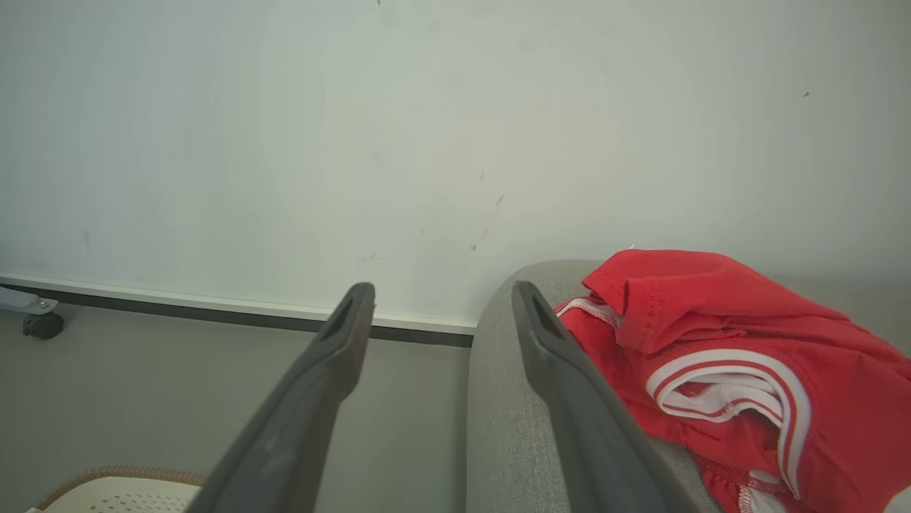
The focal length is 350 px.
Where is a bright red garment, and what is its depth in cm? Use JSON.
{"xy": [751, 378], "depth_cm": 21.0}
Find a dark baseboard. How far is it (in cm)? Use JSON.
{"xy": [251, 319], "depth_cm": 73.3}
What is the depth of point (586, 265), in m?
0.442
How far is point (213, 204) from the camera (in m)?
0.576
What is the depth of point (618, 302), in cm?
25.2
